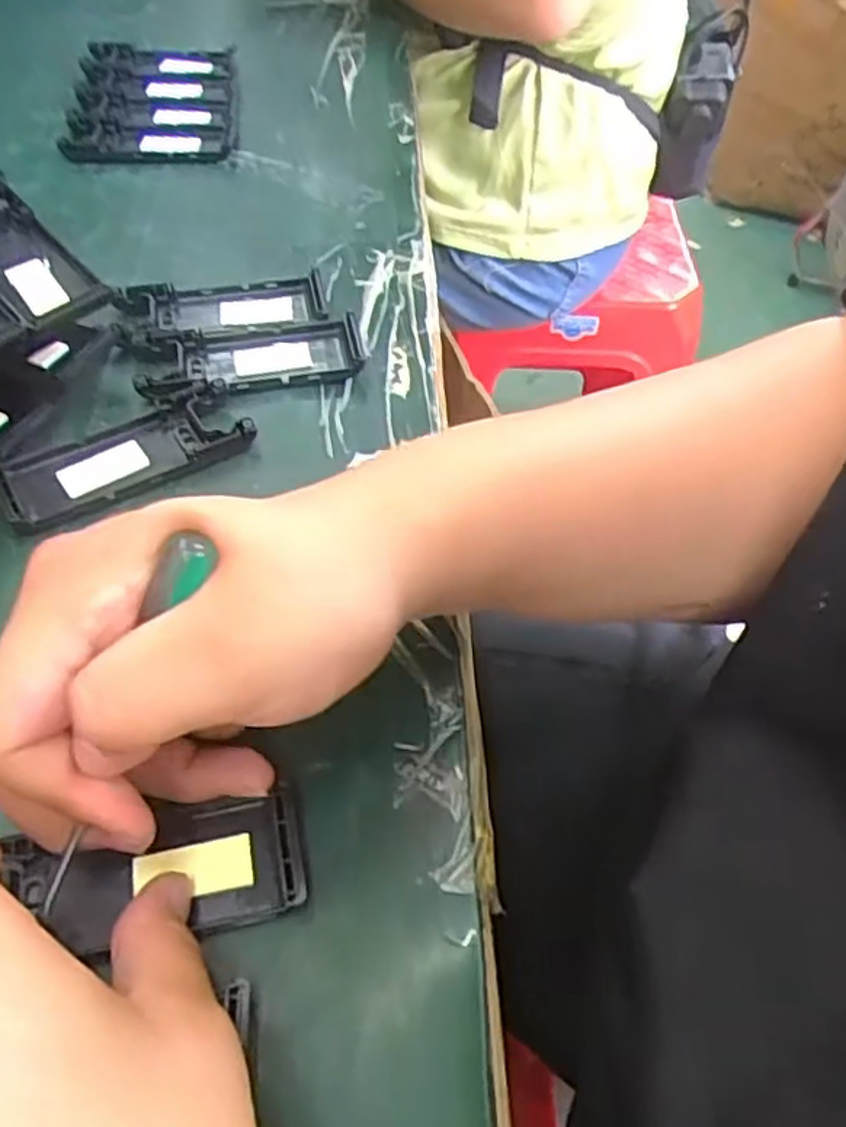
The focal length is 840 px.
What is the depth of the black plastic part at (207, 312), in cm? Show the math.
Edge pixels: (123, 320), (325, 301)
True span ≈ 9.9 cm
Span in the image = √((325 - 123)² + (320 - 301)²) = 203 px
Depth = focal length × true span / span in the image = 840 × 9.9 / 203 = 41.0 cm
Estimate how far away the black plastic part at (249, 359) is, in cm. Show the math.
Edge pixels: (134, 383), (361, 345)
True span ≈ 10.6 cm
Span in the image = √((361 - 134)² + (383 - 345)²) = 230 px
Depth = focal length × true span / span in the image = 840 × 10.6 / 230 = 38.7 cm
